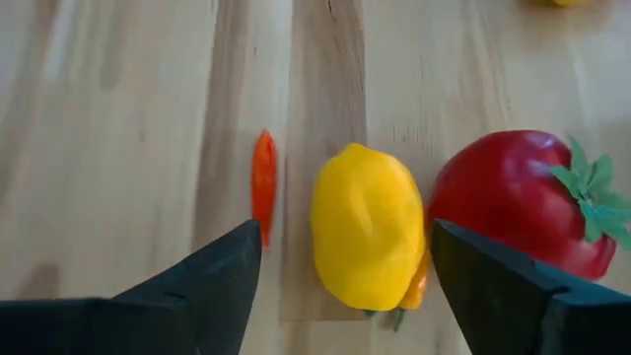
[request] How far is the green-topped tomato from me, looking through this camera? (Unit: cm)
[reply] Maybe 10.9cm.
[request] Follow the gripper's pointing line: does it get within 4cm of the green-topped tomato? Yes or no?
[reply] no
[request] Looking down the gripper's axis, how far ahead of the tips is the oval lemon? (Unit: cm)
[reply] About 0.9cm, forward only.
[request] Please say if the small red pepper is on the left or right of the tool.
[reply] My answer: left.
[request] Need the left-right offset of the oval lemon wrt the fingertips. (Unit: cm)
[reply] Maybe 0.7cm right.
